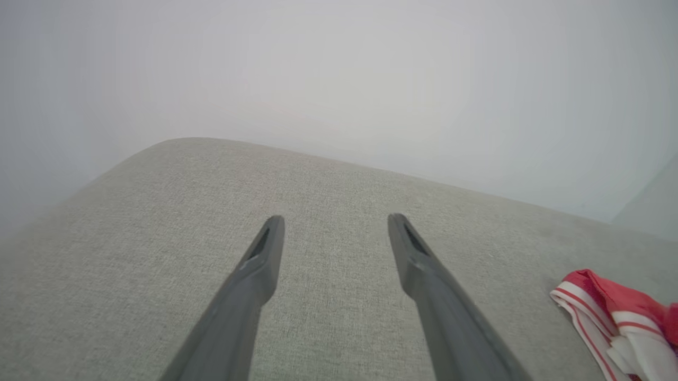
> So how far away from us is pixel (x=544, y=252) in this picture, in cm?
27.7cm
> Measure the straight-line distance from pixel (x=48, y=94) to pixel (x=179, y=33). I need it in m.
0.357m
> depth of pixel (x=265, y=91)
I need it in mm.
516mm
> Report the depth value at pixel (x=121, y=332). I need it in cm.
16.0cm
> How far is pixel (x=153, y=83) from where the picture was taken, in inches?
20.2in
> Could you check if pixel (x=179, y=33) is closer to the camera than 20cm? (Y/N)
N
